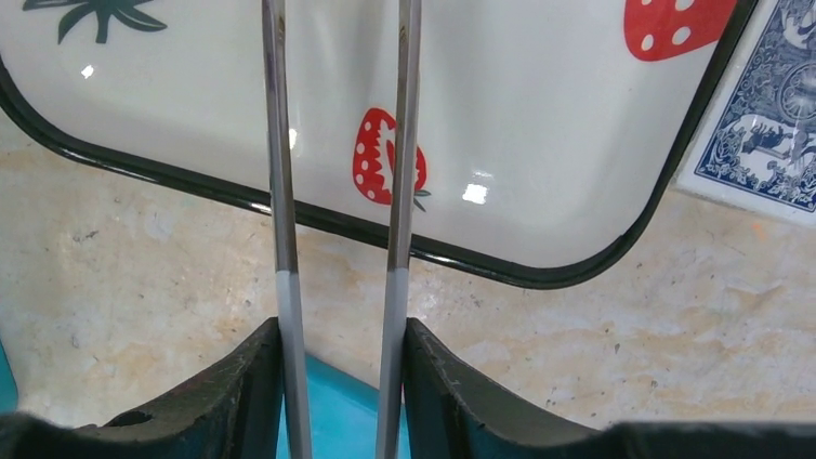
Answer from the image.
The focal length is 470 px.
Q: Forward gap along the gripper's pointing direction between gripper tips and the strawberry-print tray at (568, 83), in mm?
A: 94 mm
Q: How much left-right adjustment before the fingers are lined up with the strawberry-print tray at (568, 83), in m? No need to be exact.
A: right: 0.09 m
